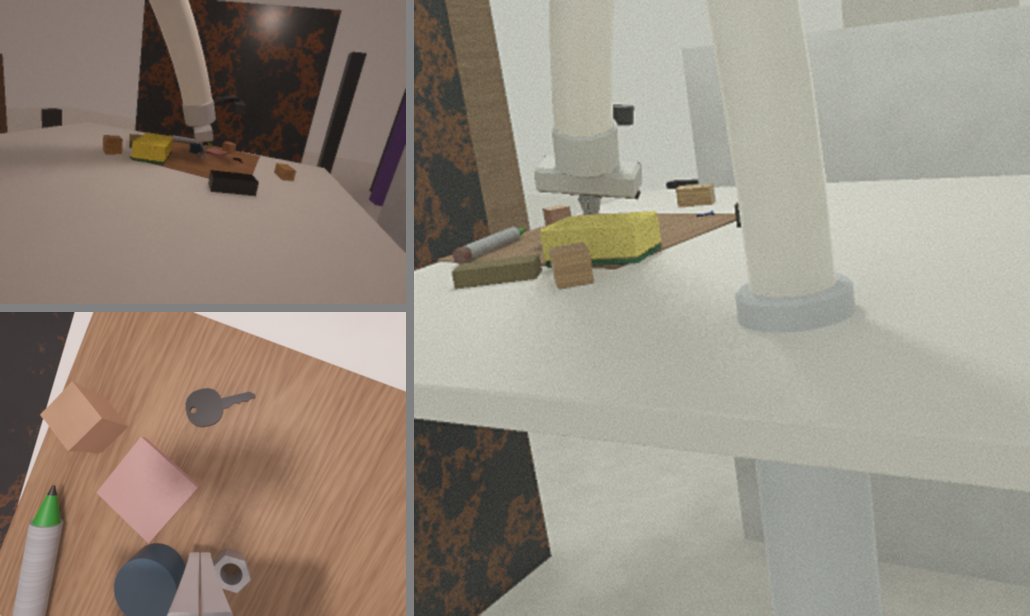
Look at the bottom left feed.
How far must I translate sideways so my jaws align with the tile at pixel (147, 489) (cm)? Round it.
left: 3 centimeters

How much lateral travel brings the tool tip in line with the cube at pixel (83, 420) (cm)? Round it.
left: 6 centimeters

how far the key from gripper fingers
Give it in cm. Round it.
around 9 centimeters

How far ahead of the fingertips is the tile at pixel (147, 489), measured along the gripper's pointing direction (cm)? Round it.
around 2 centimeters

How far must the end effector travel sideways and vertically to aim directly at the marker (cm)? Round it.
left: 10 centimeters, then down: 1 centimeter

